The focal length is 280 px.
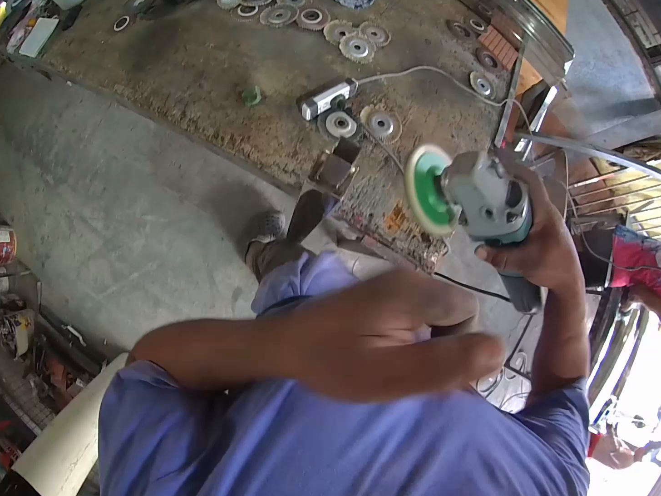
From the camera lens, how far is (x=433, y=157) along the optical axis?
0.282 metres

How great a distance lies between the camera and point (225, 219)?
1206mm

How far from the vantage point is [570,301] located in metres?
0.213

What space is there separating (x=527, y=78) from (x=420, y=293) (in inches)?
69.67

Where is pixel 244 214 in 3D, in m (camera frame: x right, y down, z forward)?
(-0.386, -0.153, 1.214)

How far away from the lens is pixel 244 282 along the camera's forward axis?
125.7 cm

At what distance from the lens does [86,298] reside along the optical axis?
1.026 metres

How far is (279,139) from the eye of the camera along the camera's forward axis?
0.505 meters

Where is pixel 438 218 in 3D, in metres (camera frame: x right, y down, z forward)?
(0.116, -0.033, 0.286)

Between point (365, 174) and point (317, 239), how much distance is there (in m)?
0.777

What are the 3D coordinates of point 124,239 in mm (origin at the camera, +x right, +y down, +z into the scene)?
(-1009, -51, 1101)

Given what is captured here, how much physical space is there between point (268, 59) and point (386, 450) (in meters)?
0.658

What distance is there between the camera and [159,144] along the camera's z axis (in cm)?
109.8

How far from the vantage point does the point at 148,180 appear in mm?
1100

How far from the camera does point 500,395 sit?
1.685 m
